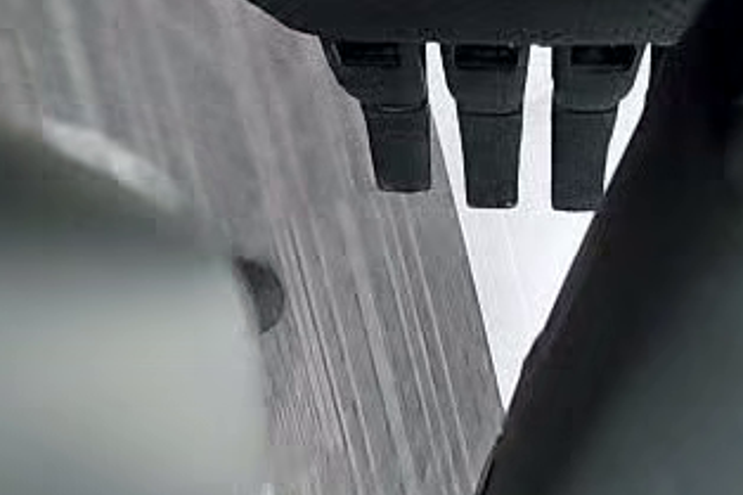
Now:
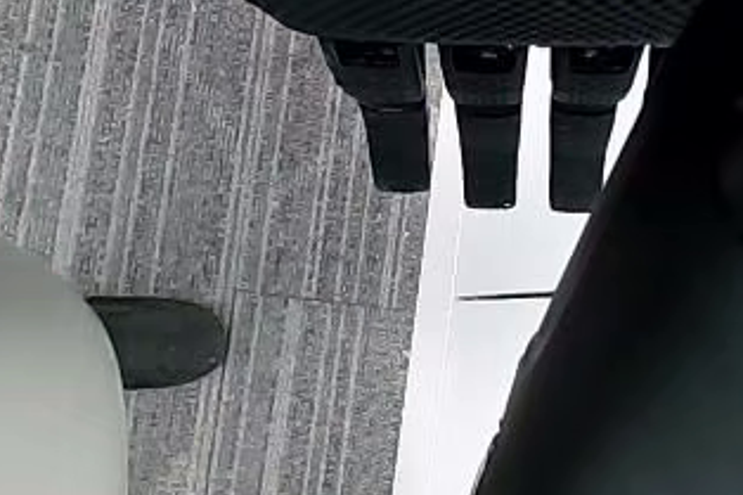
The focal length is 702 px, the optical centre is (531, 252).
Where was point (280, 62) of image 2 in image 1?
out of view
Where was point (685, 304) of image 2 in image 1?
on the gripper
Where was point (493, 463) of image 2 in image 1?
on the gripper
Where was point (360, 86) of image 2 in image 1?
on the gripper
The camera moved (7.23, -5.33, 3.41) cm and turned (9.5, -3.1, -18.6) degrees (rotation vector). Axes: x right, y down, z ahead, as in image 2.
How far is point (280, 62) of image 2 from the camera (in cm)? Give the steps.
Same point in image 1: out of view, so can't triangulate
Depth ≈ 63.0 cm
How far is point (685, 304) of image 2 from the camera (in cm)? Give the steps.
Same point in image 1: it moves with the camera, so can't triangulate
Depth ≈ 5.2 cm
